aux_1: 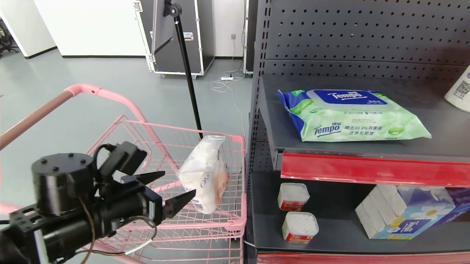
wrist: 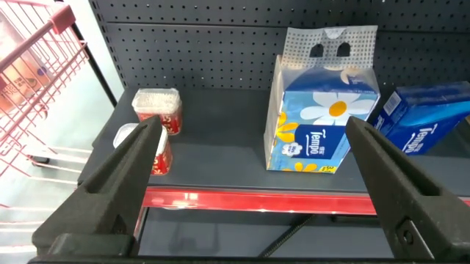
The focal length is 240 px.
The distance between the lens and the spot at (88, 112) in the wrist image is 125.3 cm.
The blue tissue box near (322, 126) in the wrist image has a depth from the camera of 37.7 cm.
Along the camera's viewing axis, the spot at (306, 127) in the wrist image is 38.0 cm out.
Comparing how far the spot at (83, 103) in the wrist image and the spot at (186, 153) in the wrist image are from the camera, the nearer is the spot at (186, 153) in the wrist image.
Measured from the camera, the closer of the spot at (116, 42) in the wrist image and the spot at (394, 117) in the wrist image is the spot at (394, 117) in the wrist image.
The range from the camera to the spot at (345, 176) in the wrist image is 47.7 cm.
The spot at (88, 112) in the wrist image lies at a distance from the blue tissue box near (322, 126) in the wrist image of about 125.0 cm.
